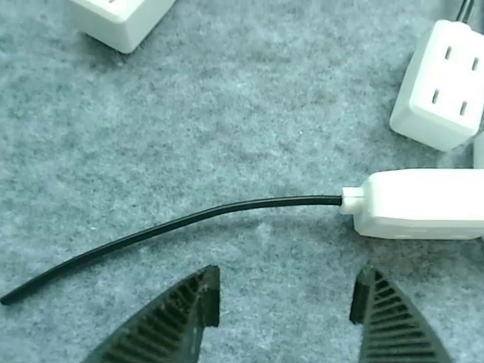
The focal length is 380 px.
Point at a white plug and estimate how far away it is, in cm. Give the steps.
Pixel: (437, 112)
Endpoints: (427, 144), (467, 25)
Size in pixels = sqrt((467 - 427)^2 + (144 - 25)^2) = 126 px
Real size ≈ 5.3 cm
Distance from the camera = focal length * real size / size in pixels = 380 * 5.3 / 126 = 16.0 cm
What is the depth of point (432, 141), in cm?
15.9
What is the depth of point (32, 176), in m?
0.151
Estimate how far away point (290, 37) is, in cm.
17.4
